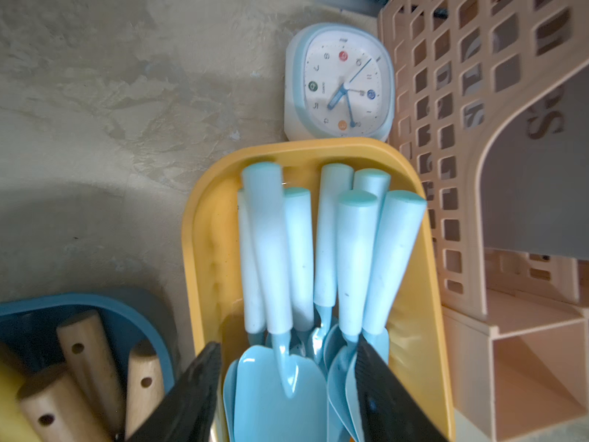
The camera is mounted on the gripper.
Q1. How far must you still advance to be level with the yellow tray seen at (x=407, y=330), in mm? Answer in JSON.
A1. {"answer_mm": 73}

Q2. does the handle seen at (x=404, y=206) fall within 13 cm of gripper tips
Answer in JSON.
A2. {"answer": true}

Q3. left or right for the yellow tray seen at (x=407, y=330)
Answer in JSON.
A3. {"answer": "right"}

